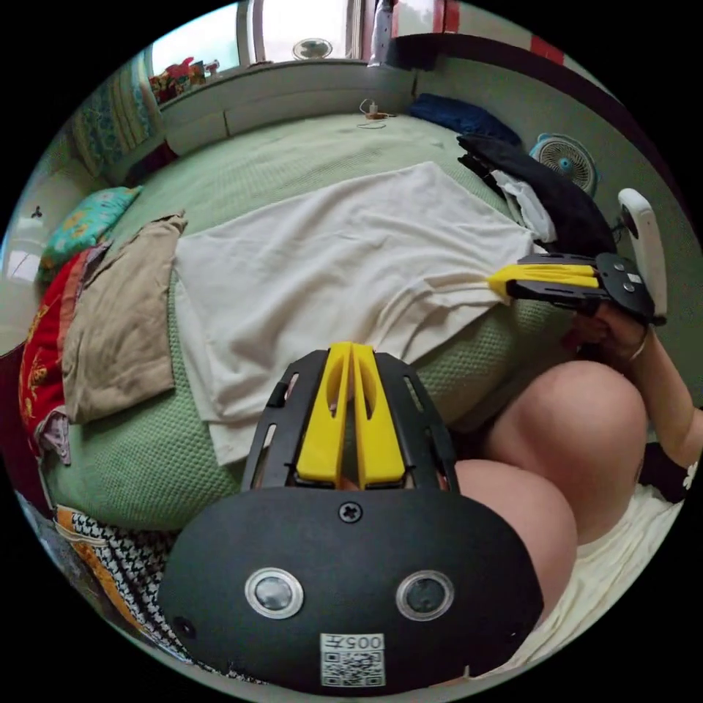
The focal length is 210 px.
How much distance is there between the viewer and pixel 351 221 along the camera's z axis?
0.30m

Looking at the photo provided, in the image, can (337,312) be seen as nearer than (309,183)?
Yes

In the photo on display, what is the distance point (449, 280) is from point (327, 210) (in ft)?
0.78

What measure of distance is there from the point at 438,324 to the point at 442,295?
0.120 ft

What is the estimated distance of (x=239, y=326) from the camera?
0.23 meters

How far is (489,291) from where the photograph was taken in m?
0.24

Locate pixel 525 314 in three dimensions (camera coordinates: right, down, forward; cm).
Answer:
(26.5, -6.7, 25.1)

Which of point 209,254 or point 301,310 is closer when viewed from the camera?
point 301,310

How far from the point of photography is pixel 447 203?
1.065 feet

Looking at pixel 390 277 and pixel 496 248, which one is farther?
pixel 496 248

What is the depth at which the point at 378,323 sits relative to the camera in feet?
0.73

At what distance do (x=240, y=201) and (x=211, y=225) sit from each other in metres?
0.08

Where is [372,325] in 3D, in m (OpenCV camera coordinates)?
(0.019, -0.035, 0.225)

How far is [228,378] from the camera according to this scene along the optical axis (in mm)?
212

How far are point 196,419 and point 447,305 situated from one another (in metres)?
0.34

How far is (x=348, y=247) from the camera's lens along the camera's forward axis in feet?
0.90

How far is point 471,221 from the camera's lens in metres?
0.31

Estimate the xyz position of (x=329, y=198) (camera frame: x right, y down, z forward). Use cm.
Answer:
(-4.9, -29.9, 31.8)

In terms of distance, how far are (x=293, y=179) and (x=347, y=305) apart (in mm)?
377

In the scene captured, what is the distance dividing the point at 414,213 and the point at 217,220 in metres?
0.38

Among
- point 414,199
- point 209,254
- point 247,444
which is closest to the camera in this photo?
point 247,444

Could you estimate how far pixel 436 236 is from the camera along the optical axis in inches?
11.44

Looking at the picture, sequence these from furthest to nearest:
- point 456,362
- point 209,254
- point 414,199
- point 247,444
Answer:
point 414,199, point 209,254, point 456,362, point 247,444
